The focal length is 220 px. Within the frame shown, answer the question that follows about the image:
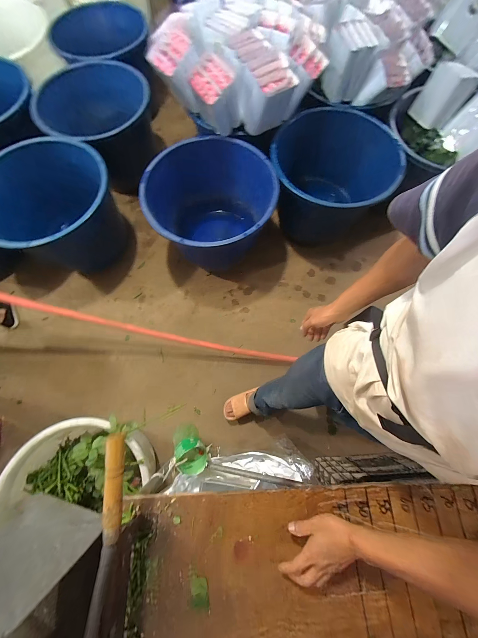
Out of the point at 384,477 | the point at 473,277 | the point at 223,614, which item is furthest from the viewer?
the point at 384,477

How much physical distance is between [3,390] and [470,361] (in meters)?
1.789

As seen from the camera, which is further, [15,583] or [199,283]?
[199,283]

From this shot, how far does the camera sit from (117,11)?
58.13 inches

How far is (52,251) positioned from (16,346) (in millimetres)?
598

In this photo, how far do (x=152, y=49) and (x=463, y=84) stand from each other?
141.5 cm

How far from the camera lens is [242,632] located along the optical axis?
1.445 ft

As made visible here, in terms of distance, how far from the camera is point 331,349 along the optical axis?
0.557m

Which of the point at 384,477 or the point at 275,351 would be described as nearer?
the point at 384,477

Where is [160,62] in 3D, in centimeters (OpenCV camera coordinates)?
(-34.1, -111.1, 96.5)

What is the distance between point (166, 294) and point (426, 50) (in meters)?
1.766

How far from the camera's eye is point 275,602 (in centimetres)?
45.8

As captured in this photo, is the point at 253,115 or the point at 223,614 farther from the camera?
the point at 253,115

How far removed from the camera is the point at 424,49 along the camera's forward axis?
1.041 metres

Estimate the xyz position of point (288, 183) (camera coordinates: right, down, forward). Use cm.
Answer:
(23.4, -63.8, 104.9)

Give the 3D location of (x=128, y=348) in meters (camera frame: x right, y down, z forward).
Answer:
(-0.660, 0.175, 1.333)

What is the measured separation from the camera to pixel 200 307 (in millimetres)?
1358

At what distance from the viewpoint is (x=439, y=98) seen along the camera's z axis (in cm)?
107.8

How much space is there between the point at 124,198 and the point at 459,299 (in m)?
1.835

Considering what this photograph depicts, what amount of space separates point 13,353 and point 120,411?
65.5cm

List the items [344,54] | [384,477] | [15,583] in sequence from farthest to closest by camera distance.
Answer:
1. [344,54]
2. [384,477]
3. [15,583]

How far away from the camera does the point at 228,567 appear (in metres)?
0.474

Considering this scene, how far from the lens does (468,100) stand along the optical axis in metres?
1.064
